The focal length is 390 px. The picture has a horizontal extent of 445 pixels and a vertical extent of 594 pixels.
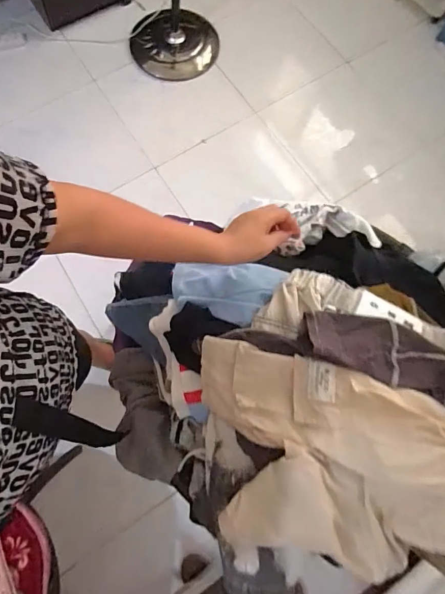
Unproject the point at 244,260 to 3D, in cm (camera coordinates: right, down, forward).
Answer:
(2.8, -5.7, 55.9)

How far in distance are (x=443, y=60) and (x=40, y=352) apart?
192.1 centimetres

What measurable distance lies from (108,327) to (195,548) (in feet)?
2.248

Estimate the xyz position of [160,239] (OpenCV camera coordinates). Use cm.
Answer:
(-8.2, -7.7, 48.9)

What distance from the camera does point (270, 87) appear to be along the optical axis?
1797 millimetres

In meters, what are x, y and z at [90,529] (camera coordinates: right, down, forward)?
(-0.392, 0.662, 1.190)

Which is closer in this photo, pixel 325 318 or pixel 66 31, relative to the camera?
pixel 325 318

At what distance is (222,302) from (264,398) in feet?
0.523

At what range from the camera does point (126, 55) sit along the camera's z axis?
1.491 metres

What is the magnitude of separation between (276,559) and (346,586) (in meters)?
0.845

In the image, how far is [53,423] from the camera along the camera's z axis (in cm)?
46.2

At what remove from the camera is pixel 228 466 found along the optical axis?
63.6 cm

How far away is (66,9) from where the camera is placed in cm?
138.8

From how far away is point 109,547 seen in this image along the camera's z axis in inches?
48.04

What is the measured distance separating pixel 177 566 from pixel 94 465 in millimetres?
358

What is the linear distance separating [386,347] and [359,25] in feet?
5.399

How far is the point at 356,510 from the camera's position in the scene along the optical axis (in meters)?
0.553

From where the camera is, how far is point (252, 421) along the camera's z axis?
573mm

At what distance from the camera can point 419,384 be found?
55.6cm

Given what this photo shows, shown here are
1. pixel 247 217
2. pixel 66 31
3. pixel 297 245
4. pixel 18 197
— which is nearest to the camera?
pixel 18 197

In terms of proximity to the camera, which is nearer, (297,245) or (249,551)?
(249,551)

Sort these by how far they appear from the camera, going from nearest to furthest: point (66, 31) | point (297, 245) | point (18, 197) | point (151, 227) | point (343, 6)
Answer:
point (18, 197) < point (151, 227) < point (297, 245) < point (66, 31) < point (343, 6)

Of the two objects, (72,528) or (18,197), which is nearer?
(18,197)
